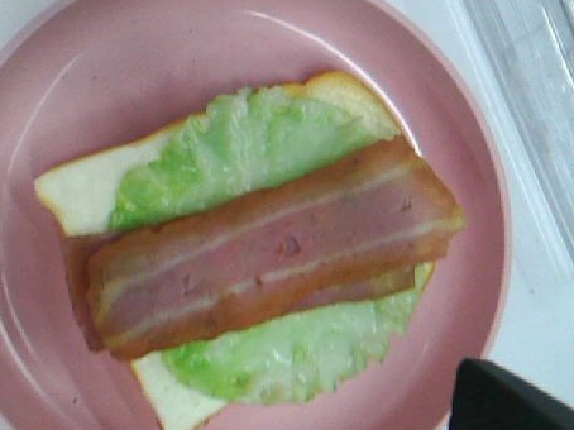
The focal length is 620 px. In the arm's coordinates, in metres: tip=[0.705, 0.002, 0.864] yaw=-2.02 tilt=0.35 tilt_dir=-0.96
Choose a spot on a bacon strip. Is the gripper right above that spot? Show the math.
Bacon strip: at (225, 268)
Spot straight below the gripper: (152, 320)
Error right in the image ≈ 0.026 m
Error up in the image ≈ 0.017 m
Image right, in the arm's axes = (cos(yaw), sin(yaw)) = (cos(-2.02), sin(-2.02)) = (-0.434, -0.901)
Image up, in the arm's axes = (-sin(yaw), cos(yaw)) = (0.901, -0.434)
Move = error right × image right + error up × image up = 0.026 × (-0.434, -0.901) + 0.017 × (0.901, -0.434) = (0.004, -0.031) m
Goal = tip + move = (0.705, 0.002) + (0.004, -0.031) = (0.709, -0.029) m
Length of the move = √(0.004² + (-0.031)²) = 0.031 m
Lined up (within 0.02 m)? 0.031 ≥ 0.02, so no
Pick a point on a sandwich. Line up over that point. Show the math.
Sandwich: at (253, 247)
Spot straight below the gripper: (152, 320)
Error right in the image ≈ 0.036 m
Error up in the image ≈ 0.025 m
Image right, in the arm's axes = (cos(yaw), sin(yaw)) = (cos(-2.02), sin(-2.02)) = (-0.434, -0.901)
Image up, in the arm's axes = (-sin(yaw), cos(yaw)) = (0.901, -0.434)
Move = error right × image right + error up × image up = 0.036 × (-0.434, -0.901) + 0.025 × (0.901, -0.434) = (0.007, -0.043) m
Goal = tip + move = (0.705, 0.002) + (0.007, -0.043) = (0.712, -0.041) m
Length of the move = √(0.007² + (-0.043)²) = 0.044 m
Lined up to begin with (within 0.02 m)? 0.044 ≥ 0.02, so no
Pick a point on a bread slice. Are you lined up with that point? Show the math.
Bread slice: at (76, 190)
Spot straight below the gripper: (152, 320)
Error right in the image ≈ -0.026 m
Error up in the image ≈ 0.044 m
Image right, in the arm's axes = (cos(yaw), sin(yaw)) = (cos(-2.02), sin(-2.02)) = (-0.434, -0.901)
Image up, in the arm's axes = (-sin(yaw), cos(yaw)) = (0.901, -0.434)
Move = error right × image right + error up × image up = -0.026 × (-0.434, -0.901) + 0.044 × (0.901, -0.434) = (0.051, 0.004) m
Goal = tip + move = (0.705, 0.002) + (0.051, 0.004) = (0.756, 0.006) m
Length of the move = √(0.051² + 0.004²) = 0.051 m
Lined up (within 0.02 m)? 0.051 ≥ 0.02, so no
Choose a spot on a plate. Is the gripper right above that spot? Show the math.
Plate: at (132, 53)
Spot straight below the gripper: (152, 320)
Error right in the image ≈ -0.005 m
Error up in the image ≈ 0.095 m
Image right, in the arm's axes = (cos(yaw), sin(yaw)) = (cos(-2.02), sin(-2.02)) = (-0.434, -0.901)
Image up, in the arm's axes = (-sin(yaw), cos(yaw)) = (0.901, -0.434)
Move = error right × image right + error up × image up = -0.005 × (-0.434, -0.901) + 0.095 × (0.901, -0.434) = (0.088, -0.037) m
Goal = tip + move = (0.705, 0.002) + (0.088, -0.037) = (0.793, -0.035) m
Length of the move = √(0.088² + (-0.037)²) = 0.095 m
Lined up (within 0.02 m)? 0.095 ≥ 0.02, so no
